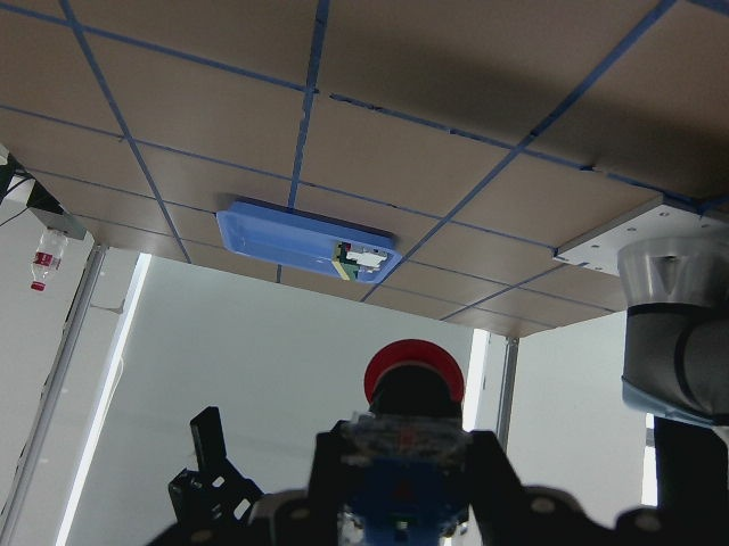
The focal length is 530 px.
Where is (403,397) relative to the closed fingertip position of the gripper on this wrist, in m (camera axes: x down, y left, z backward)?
(-0.019, 0.000, -0.011)

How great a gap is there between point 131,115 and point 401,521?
0.684 m

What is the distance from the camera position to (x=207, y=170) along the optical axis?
31.73 inches

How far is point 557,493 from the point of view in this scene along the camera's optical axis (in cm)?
11.7

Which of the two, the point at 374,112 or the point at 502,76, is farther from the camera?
the point at 374,112

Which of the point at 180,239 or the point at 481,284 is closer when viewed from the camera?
the point at 481,284

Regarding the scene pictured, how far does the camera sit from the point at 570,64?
45.1 cm

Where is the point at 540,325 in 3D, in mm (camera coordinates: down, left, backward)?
(150, -452, -1406)

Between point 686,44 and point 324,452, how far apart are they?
0.431m

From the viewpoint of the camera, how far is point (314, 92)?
55.8 centimetres

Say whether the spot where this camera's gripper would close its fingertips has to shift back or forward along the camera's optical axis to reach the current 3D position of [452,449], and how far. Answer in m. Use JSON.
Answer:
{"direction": "back", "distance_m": 0.023}

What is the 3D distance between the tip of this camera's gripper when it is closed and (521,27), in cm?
38.0

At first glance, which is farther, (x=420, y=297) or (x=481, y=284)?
(x=420, y=297)

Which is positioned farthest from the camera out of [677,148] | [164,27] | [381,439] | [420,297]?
[420,297]

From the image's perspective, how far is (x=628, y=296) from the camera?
30.05 inches

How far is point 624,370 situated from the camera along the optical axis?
2.418 feet

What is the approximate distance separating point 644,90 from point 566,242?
386 millimetres

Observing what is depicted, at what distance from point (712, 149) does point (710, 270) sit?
231 mm

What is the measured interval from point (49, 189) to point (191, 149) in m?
0.476

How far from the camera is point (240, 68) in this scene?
0.540 m

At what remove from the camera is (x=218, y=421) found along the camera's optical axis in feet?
1.052

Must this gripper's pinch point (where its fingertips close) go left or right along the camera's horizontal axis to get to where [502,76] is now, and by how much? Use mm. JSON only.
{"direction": "right", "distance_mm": 109}

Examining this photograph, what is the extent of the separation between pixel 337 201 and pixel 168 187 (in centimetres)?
30.4

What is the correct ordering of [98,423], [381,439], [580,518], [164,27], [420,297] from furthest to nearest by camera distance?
1. [98,423]
2. [420,297]
3. [164,27]
4. [381,439]
5. [580,518]

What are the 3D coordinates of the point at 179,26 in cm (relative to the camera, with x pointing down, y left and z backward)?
(-22.9, 18.0, -49.3)

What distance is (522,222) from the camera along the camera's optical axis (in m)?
0.783

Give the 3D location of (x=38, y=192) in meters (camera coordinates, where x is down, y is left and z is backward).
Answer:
(-0.172, 0.745, -1.173)
